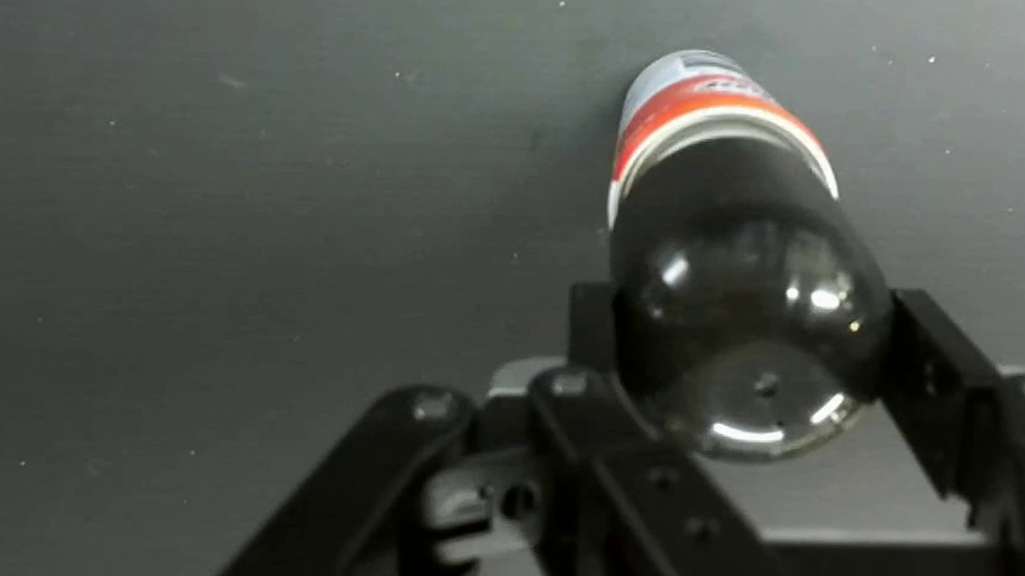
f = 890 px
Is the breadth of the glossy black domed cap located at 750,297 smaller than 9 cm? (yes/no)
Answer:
yes
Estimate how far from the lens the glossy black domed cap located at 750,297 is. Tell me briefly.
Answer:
The glossy black domed cap located at 750,297 is at a depth of 5.8 in.
